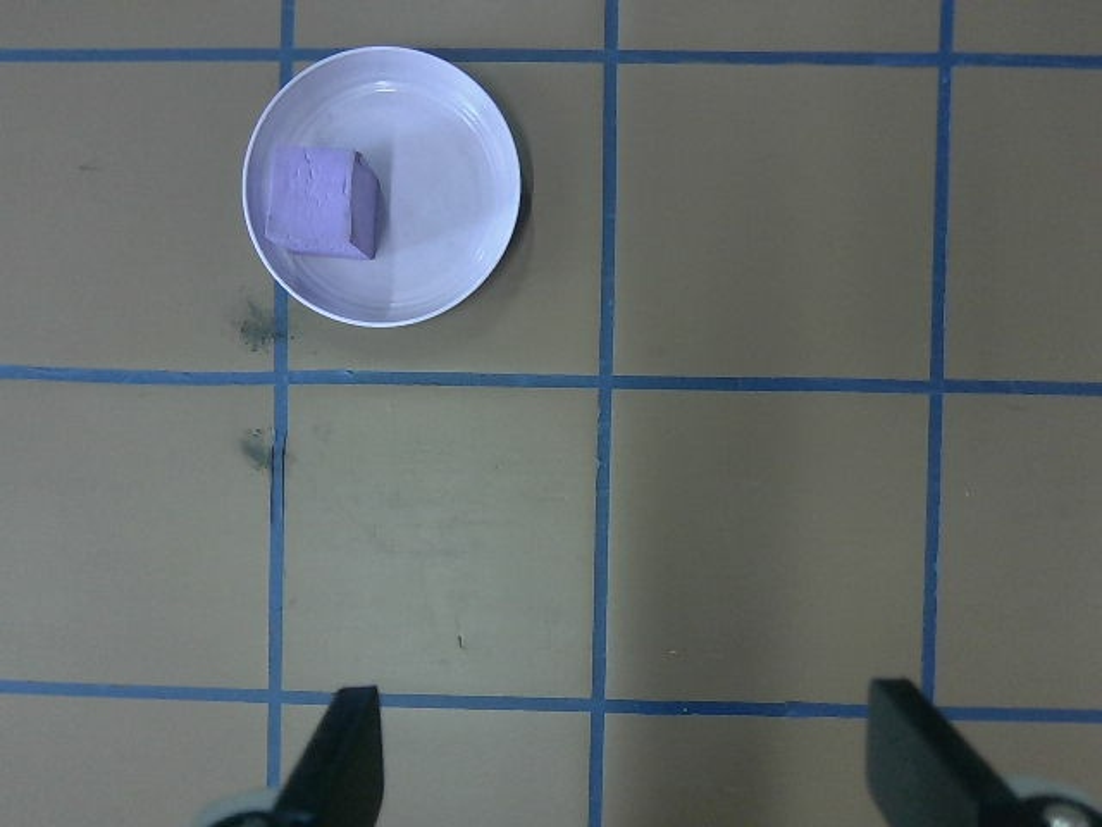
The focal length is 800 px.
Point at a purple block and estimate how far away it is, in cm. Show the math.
Location: (322, 188)
Endpoints: (319, 254), (326, 149)
Span in the image = sqrt((326 - 319)^2 + (254 - 149)^2) = 105 px
True span ≈ 6.9 cm
Depth = focal length * true span / span in the image = 800 * 6.9 / 105 = 52.6 cm
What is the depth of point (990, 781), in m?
0.11
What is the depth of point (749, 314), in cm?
58.3
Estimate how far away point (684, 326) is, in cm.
58.4
